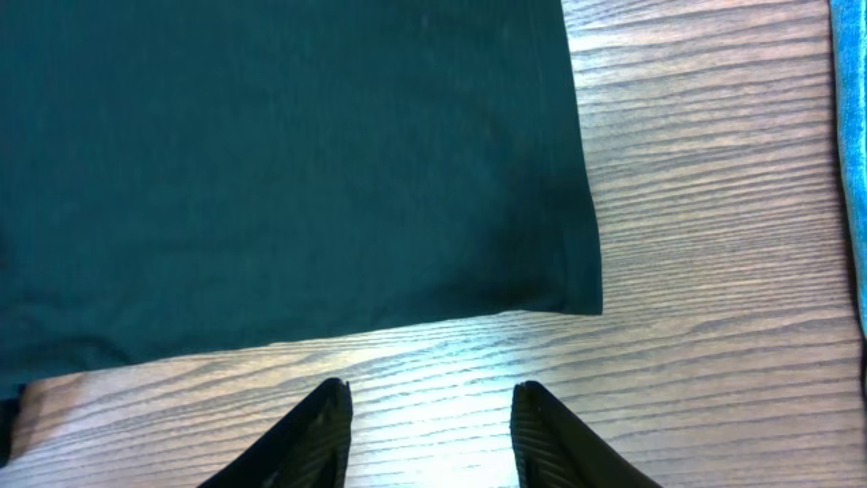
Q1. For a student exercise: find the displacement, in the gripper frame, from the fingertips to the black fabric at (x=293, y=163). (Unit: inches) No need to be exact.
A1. left 3 / up 0 / forward 7

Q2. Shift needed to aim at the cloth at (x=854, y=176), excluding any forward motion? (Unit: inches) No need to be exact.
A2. right 8 / up 1

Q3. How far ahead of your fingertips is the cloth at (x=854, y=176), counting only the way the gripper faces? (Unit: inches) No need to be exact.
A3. 5

